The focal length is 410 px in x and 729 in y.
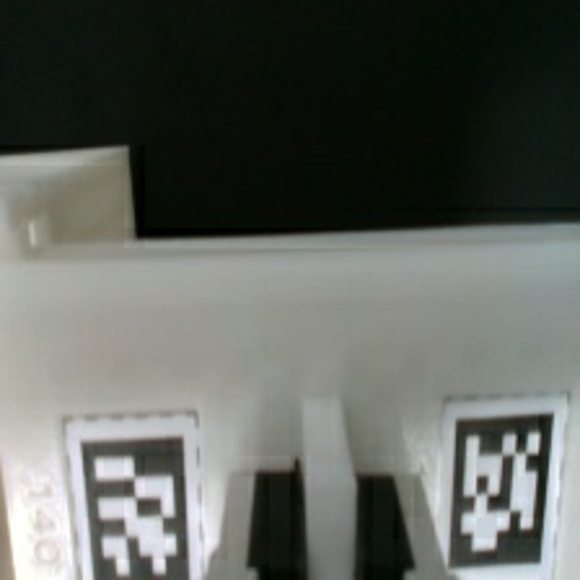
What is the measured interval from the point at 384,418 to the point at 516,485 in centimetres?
2.8

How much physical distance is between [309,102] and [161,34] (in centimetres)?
4.6

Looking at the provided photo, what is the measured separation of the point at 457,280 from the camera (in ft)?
0.25

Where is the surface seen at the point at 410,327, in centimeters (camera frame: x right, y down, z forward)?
(2.2, 0.5, 7.8)

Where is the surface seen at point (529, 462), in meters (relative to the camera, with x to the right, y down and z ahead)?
(0.047, 0.020, 0.082)

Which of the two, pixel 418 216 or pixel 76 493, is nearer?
pixel 76 493

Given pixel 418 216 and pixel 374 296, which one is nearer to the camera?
pixel 374 296

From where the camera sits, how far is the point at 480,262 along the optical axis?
0.08 m

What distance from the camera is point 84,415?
7.8 cm

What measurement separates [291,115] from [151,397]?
0.07 meters

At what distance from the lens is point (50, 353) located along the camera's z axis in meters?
0.08

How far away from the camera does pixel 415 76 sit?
0.12 m

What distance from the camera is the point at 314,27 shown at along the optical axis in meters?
0.12

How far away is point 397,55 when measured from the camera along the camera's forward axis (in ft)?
0.41

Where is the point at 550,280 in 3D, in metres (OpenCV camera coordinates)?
(0.049, 0.000, 0.078)

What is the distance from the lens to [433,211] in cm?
13.1

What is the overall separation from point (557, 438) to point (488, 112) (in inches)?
2.57

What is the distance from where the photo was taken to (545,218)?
131 mm

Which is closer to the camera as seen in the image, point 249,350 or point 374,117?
point 249,350

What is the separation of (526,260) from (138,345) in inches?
2.90

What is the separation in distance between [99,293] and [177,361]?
0.01 metres
